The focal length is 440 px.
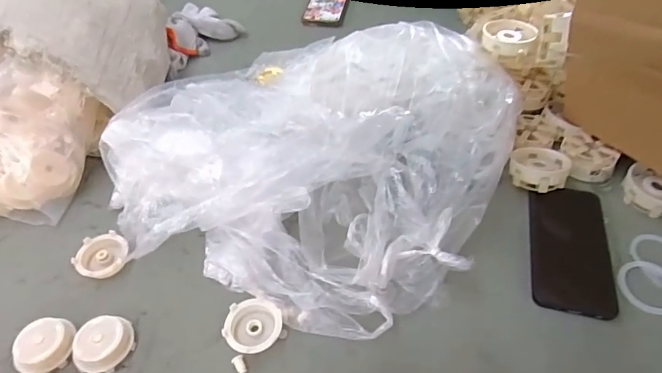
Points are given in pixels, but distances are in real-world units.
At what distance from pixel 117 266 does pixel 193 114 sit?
0.187 metres

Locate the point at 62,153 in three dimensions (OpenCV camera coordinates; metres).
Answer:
(-0.331, -0.040, 0.540)

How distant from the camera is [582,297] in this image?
1.638 feet

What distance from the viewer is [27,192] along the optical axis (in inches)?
20.54

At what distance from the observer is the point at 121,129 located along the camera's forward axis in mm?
458

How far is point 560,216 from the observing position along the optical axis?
587 mm

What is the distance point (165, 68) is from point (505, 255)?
1.796ft

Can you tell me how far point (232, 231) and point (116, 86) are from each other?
0.284 metres

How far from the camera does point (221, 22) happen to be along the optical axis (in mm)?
803

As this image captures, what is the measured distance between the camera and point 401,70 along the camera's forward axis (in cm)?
57.8

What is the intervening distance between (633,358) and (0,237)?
0.686 m

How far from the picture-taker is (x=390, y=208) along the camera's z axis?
0.428m

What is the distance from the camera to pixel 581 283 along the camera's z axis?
1.665 ft

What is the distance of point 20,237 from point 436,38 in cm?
57.5

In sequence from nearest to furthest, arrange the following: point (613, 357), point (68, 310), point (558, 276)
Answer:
point (613, 357), point (68, 310), point (558, 276)

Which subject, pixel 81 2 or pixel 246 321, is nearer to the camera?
pixel 246 321

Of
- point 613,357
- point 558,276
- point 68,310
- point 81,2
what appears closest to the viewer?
point 613,357

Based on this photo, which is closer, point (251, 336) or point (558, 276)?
point (251, 336)

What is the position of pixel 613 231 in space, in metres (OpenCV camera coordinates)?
(0.314, 0.050, 0.487)

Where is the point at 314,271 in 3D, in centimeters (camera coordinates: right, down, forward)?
(-1.6, 8.5, 44.3)

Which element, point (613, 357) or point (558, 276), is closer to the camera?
point (613, 357)

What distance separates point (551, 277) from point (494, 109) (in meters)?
0.233

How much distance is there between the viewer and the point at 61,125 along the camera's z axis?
548mm
